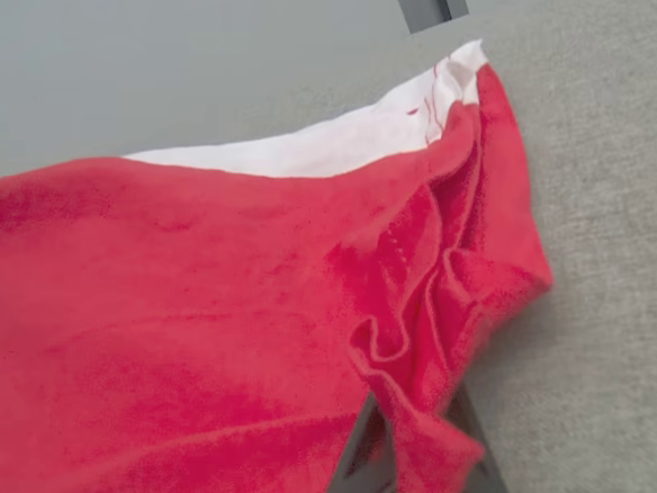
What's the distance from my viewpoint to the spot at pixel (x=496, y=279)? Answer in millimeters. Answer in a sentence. I'd estimate 98 mm.
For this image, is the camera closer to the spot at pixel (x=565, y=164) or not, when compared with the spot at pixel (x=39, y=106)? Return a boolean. true
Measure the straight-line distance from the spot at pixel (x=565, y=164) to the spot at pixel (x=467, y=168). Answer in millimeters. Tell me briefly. Somewhere around 26 mm.
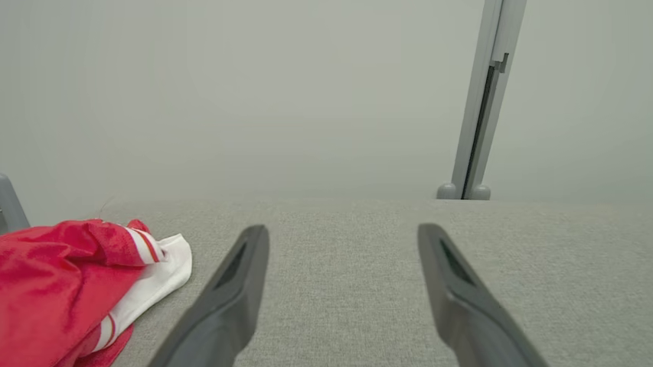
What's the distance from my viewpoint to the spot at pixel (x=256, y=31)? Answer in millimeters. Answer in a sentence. I'd estimate 684 mm.
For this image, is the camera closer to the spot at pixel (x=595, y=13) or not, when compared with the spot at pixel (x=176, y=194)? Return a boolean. true
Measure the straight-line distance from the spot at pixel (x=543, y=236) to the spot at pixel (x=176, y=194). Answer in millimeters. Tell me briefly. Somewhere around 724 mm.
